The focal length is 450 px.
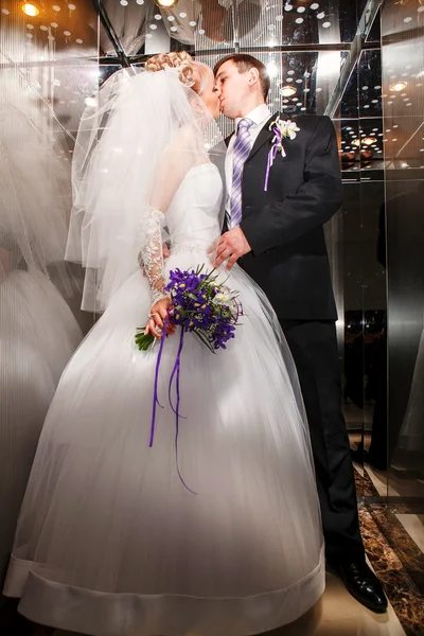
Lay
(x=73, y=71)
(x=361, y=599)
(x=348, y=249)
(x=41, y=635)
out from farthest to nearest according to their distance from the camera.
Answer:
(x=348, y=249)
(x=73, y=71)
(x=361, y=599)
(x=41, y=635)

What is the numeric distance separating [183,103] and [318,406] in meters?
1.23

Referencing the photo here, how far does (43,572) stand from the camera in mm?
1198

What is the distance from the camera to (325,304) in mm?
1734

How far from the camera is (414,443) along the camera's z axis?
1.53m

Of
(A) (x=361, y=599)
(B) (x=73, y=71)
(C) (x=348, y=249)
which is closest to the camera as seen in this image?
(A) (x=361, y=599)

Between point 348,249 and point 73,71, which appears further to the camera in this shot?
point 348,249

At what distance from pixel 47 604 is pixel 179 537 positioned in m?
0.38

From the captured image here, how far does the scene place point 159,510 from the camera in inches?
46.8

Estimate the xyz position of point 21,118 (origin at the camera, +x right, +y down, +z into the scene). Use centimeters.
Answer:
(-63, -66, 148)

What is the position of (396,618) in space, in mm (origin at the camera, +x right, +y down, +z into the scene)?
(568, 924, 1371)

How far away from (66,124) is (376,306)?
1668 mm

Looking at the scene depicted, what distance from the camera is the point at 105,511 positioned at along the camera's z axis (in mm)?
1213

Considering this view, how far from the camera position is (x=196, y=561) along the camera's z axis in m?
1.15

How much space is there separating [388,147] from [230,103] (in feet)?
2.28

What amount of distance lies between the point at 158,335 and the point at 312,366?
669mm

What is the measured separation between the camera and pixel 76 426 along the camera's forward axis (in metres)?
1.33

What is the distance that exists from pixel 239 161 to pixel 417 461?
1.28 meters

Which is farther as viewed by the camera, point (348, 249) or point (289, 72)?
point (348, 249)

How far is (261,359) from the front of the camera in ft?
4.80

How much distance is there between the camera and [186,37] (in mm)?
1780

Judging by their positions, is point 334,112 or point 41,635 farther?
point 334,112

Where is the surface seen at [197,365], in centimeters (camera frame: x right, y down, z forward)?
(-4, 14, 137)
